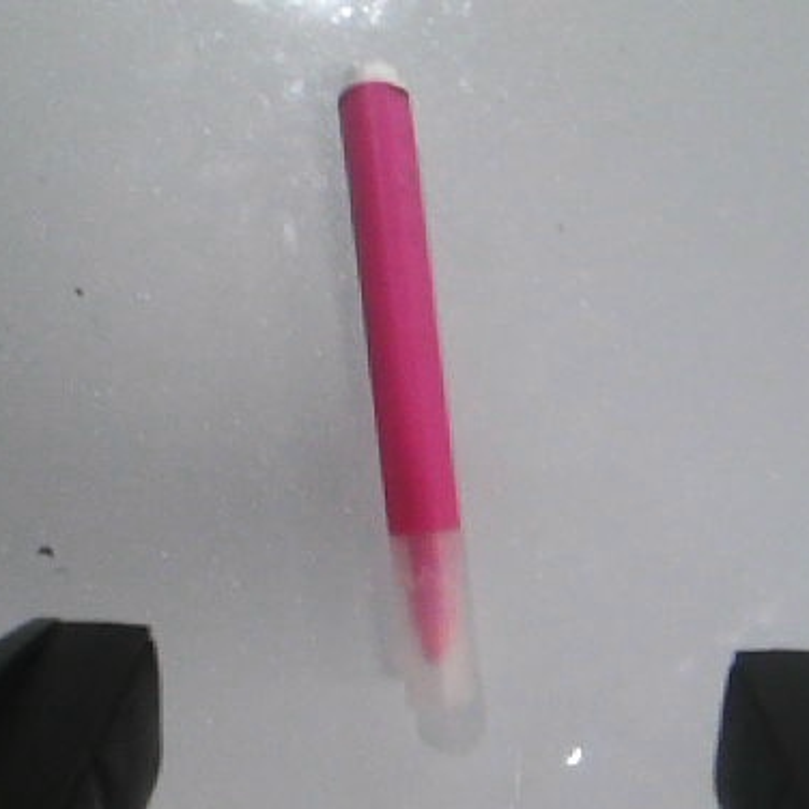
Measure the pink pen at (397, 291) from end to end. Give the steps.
Real size ≈ 13.9 cm
Opposite edges: (374, 63), (441, 709)
Size in the image = √((441 − 374)² + (709 − 63)²) = 649 px
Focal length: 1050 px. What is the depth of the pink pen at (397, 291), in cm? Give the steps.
Depth = focal length × real size / size in the image = 1050 × 13.9 / 649 = 22.5 cm
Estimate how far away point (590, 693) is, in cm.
22.2
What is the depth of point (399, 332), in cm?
21.7
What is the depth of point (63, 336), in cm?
22.6
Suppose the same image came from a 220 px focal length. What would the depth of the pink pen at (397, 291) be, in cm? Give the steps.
Depth = focal length × real size / size in the image = 220 × 13.9 / 649 = 4.7 cm
